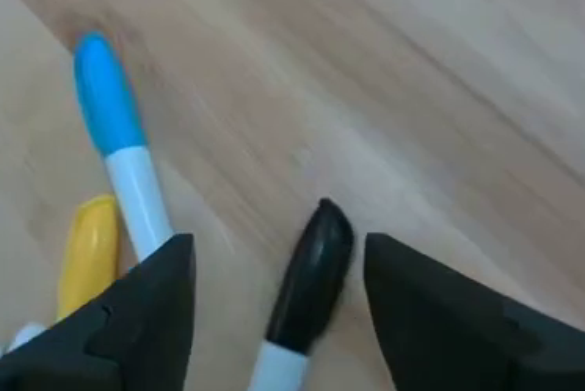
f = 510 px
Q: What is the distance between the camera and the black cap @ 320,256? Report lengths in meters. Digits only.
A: 0.129
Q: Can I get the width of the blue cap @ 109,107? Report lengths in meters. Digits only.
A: 0.015
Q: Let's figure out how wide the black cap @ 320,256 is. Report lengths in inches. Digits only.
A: 0.6
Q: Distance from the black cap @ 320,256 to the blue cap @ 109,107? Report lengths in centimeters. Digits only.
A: 7.0
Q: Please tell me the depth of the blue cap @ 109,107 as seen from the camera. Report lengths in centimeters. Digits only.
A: 14.2
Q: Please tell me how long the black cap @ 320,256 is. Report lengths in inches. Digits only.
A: 1.5
